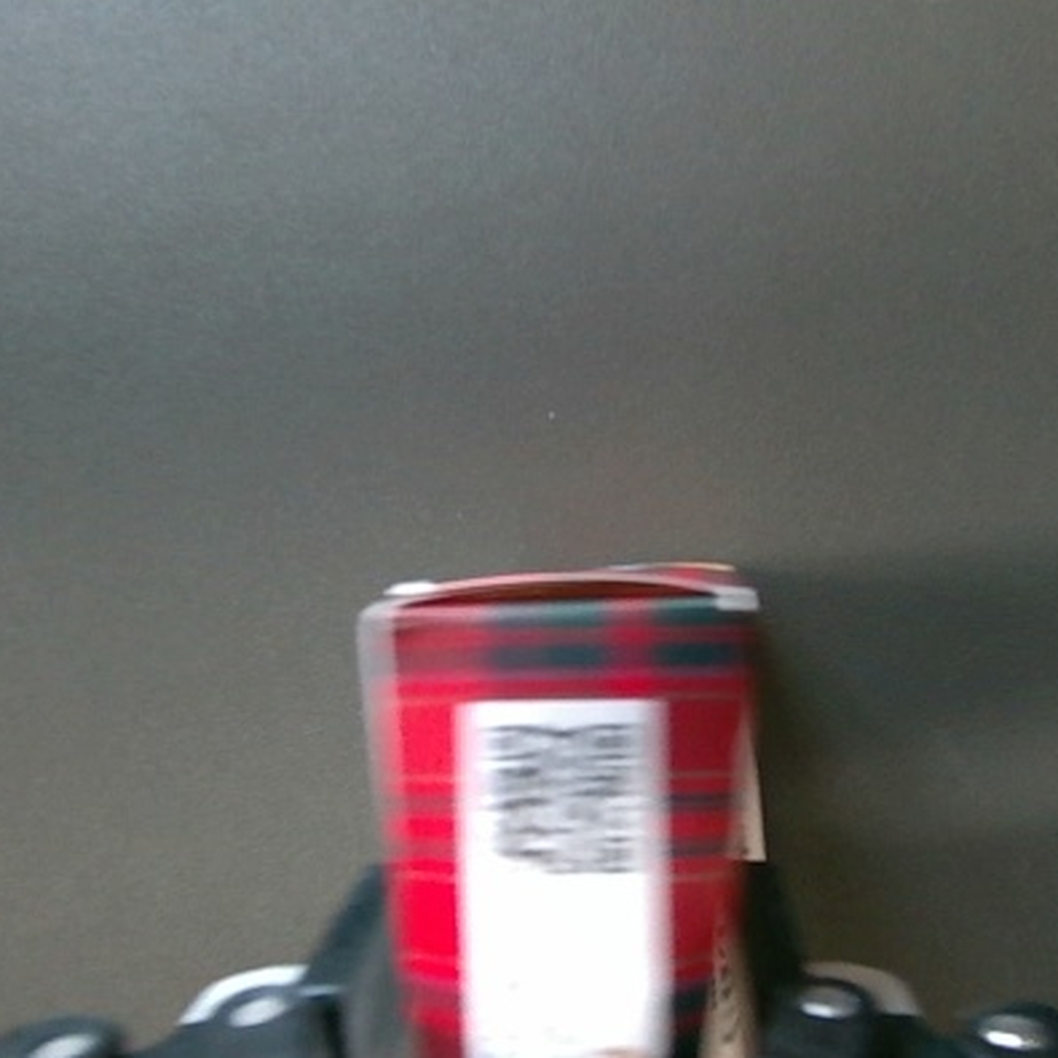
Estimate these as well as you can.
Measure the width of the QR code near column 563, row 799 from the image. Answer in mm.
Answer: The breadth of the QR code near column 563, row 799 is about 17 mm.
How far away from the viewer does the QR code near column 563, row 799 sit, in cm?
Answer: From where the picture was taken, the QR code near column 563, row 799 is about 11.2 cm away.
